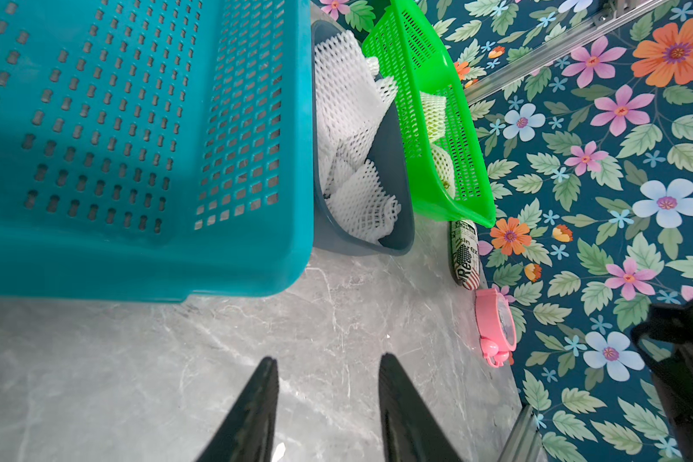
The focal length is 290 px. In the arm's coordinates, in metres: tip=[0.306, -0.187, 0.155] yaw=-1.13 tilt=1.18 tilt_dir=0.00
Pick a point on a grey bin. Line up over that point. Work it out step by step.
Grey bin: pixel (399, 156)
Spot straight below the gripper: (170, 376)
Offset right in the picture ≈ 0.195 m
Offset up in the picture ≈ 0.238 m
Picture right, in the arm's axes = (cos(yaw), sin(yaw)) = (cos(-1.13), sin(-1.13)) = (0.427, -0.904)
Picture up, in the arm's axes = (-sin(yaw), cos(yaw)) = (0.904, 0.427)
Move = offset right · picture right + offset up · picture up = 0.195 · (0.427, -0.904) + 0.238 · (0.904, 0.427) = (0.298, -0.075) m
Goal = tip + move = (0.306, -0.187) + (0.298, -0.075) = (0.604, -0.262) m
Length of the move = √(0.298² + (-0.075)²) = 0.307 m
Lined up before moving (within 0.02 m)? 0.307 ≥ 0.02, so no
